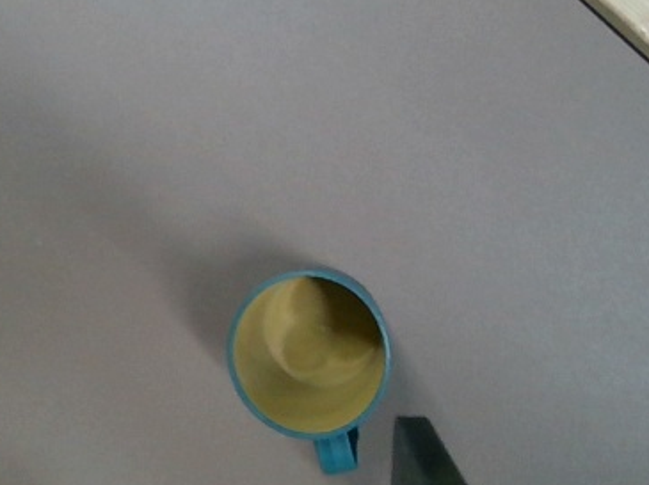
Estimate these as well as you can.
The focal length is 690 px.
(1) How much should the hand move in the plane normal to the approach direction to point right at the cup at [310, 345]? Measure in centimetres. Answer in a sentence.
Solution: The gripper should go 5.6 centimetres to the right and 5.5 centimetres down.
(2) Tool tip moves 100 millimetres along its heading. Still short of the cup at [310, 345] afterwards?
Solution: yep
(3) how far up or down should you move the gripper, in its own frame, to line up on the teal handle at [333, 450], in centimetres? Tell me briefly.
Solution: Move the gripper 8.5 centimetres down.
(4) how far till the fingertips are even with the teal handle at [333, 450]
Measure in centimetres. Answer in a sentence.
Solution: Counting only the direction the gripper points, the teal handle at [333, 450] is ahead of the jaw tips by 17.8 centimetres.
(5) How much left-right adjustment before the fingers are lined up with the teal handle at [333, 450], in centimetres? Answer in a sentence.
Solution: The TCP must translate sideways to align with the teal handle at [333, 450], by 6.0 centimetres to the right.
